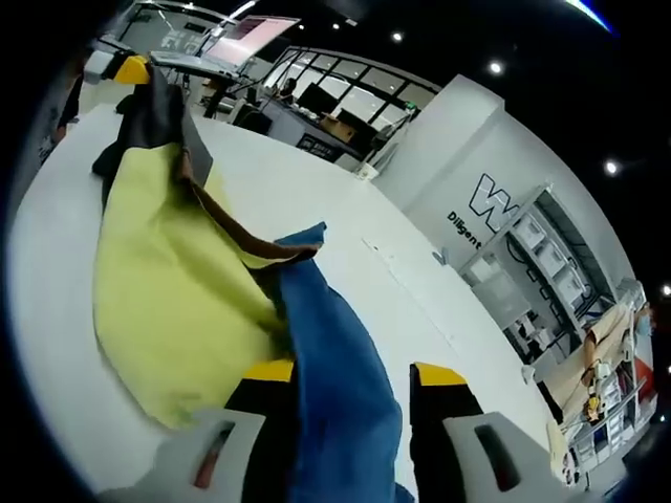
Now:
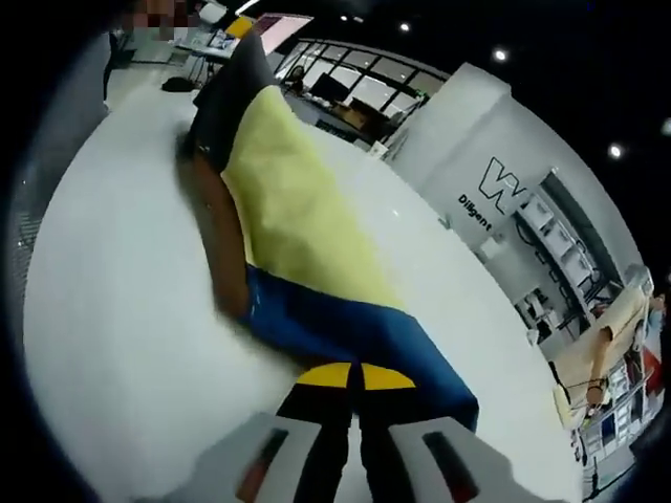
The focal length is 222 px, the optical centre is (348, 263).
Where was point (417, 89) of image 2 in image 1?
[407, 101]
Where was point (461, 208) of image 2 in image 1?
[451, 225]
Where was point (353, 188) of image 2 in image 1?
[340, 246]
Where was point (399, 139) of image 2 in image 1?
[388, 155]
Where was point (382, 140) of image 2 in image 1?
[369, 155]
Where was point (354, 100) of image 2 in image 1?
[343, 111]
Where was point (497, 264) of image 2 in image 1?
[487, 286]
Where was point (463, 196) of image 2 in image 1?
[453, 213]
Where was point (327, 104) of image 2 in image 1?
[314, 116]
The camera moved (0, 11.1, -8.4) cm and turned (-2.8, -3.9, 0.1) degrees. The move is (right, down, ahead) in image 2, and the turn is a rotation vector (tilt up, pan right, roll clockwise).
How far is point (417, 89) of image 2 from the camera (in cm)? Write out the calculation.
Same point in image 1: (407, 101)
Lens distortion: too large to triangulate
Depth by eye ≈ 277.3 cm
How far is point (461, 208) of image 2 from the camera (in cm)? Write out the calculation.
Same point in image 1: (451, 225)
Lens distortion: too large to triangulate
Depth by eye ≈ 238.5 cm
